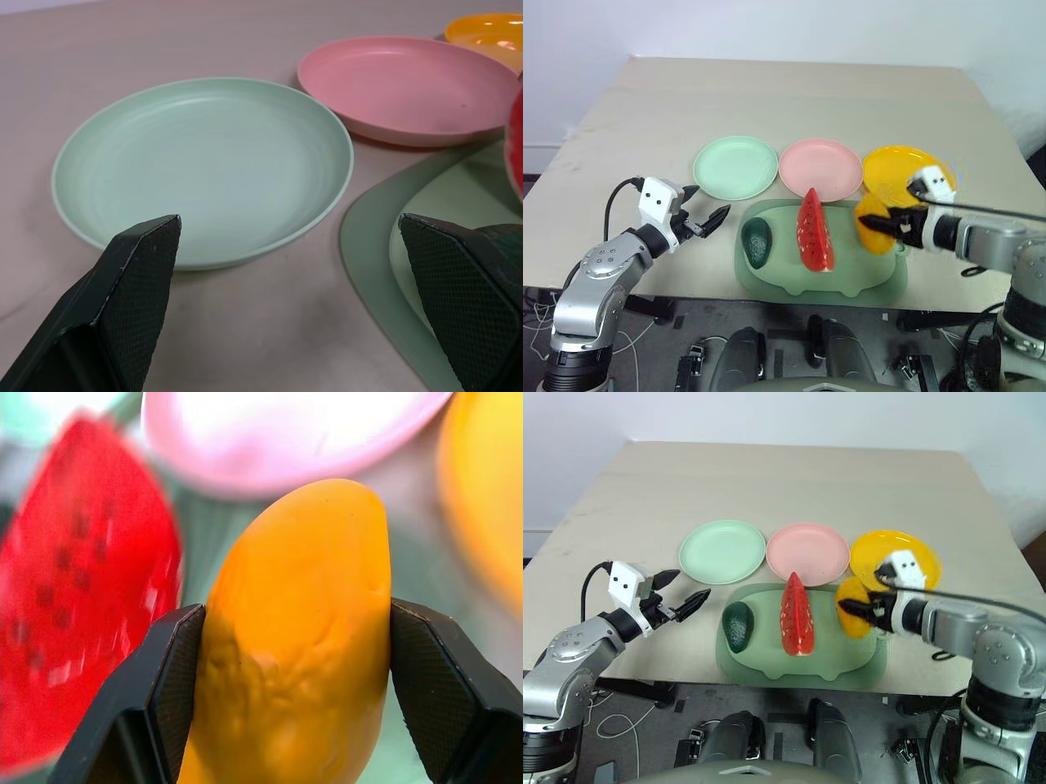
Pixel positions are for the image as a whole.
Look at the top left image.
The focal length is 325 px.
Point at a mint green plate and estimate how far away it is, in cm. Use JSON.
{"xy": [204, 164], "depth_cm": 23.6}
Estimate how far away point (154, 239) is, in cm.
8.2
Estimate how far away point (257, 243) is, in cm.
18.2
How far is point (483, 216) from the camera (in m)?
0.195
